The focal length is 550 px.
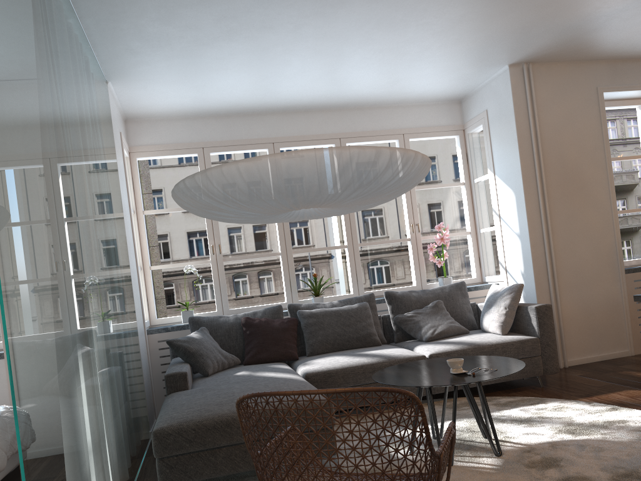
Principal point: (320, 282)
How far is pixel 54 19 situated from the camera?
8.57ft

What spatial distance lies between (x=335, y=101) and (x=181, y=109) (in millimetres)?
1485

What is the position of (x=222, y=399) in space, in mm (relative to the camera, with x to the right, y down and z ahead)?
(-571, 682, 3224)

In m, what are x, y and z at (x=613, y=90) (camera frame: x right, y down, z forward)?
(2.76, -1.81, 5.22)

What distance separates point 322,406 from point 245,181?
4.03 ft

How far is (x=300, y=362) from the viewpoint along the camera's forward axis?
4.44 meters

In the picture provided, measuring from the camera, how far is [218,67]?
14.0 feet

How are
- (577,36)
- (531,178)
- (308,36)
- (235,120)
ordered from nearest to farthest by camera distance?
(308,36) → (577,36) → (531,178) → (235,120)

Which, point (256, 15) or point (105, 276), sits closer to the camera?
point (105, 276)

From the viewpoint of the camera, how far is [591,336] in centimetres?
513

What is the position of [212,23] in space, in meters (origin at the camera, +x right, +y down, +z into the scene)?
(-0.70, -1.67, 3.57)

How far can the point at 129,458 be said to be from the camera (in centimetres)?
322

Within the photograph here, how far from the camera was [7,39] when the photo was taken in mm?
1833

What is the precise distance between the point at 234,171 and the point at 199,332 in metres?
2.29

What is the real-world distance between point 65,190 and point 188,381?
1761 millimetres

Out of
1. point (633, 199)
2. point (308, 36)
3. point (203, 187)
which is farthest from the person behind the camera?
point (633, 199)

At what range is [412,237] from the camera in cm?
580

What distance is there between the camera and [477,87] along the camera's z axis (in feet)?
18.2

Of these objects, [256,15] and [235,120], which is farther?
[235,120]

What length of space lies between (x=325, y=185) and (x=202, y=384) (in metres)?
1.93

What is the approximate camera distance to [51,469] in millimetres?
1736

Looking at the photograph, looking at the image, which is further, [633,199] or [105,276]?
[633,199]

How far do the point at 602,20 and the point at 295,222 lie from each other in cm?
5566
